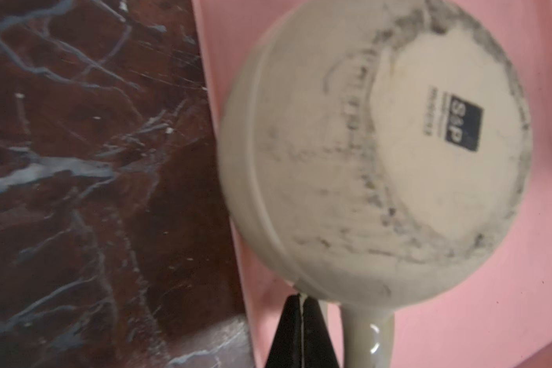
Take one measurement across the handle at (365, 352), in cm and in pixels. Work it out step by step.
Physical span ≈ 1.5 cm
Edges: (344, 352), (391, 352)
Span in pixels = 391 - 344 = 47 px
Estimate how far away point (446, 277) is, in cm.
6.3
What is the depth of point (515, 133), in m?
0.07
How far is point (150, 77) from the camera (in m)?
0.12
